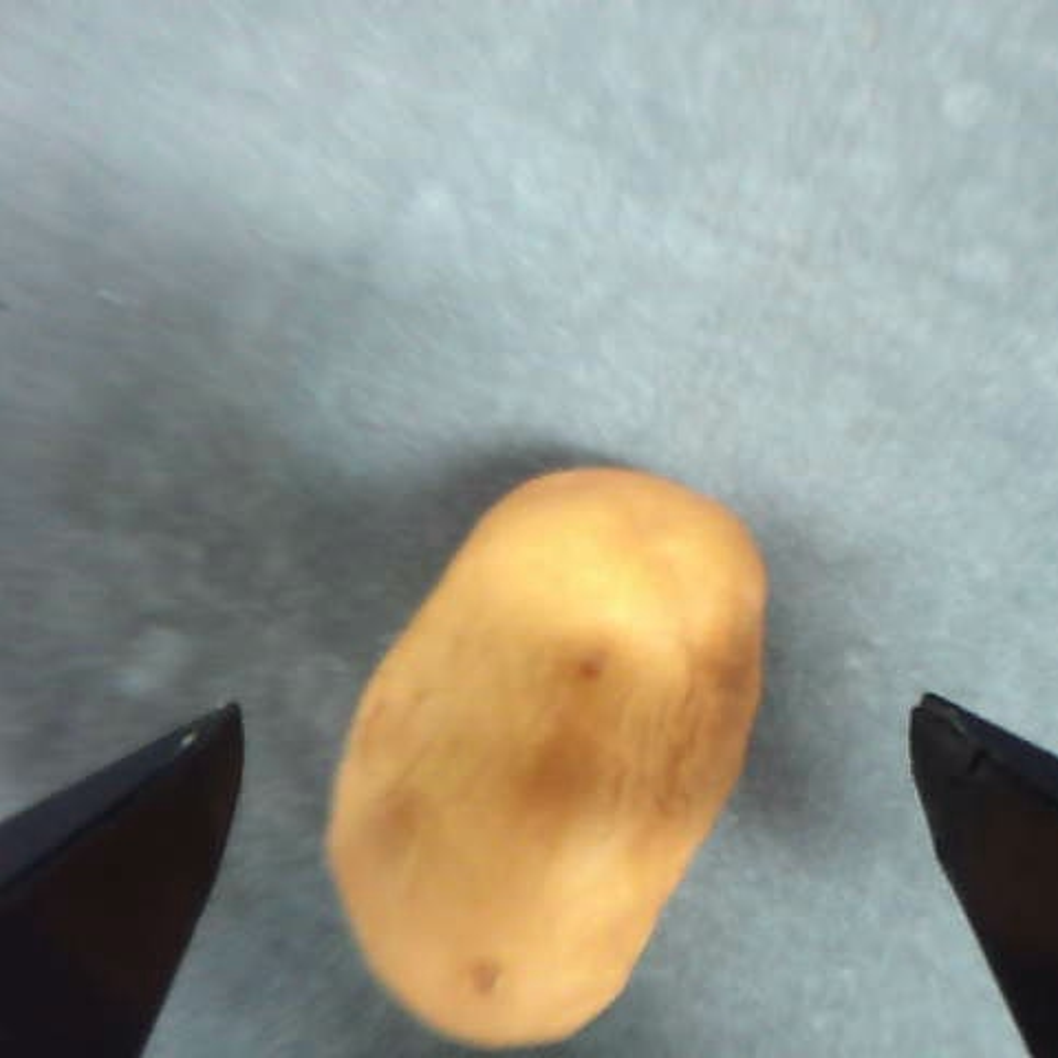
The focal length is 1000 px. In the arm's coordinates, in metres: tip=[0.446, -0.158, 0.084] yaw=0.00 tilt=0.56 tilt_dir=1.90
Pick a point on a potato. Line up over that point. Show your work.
Potato: pixel (552, 752)
Where the gripper would land: (592, 730)
Error right in the image: about -0.005 m
Error up in the image: about -0.003 m
Image right, in the arm's axes = (cos(yaw), sin(yaw)) = (cos(0.00), sin(0.00)) = (1.000, 0.000)
Image up, in the arm's axes = (-sin(yaw), cos(yaw)) = (0.000, 1.000)
Move = error right * image right + error up * image up = -0.005 * (1.000, 0.000) + (-0.003) * (0.000, 1.000) = (-0.005, -0.003) m
Goal = tip + move = (0.446, -0.158) + (-0.005, -0.003) = (0.441, -0.161) m
Length of the move = sqrt((-0.005)^2 + (-0.003)^2) = 0.006 m
Lined up already (within 0.02 m)? 0.006 < 0.02, so yes
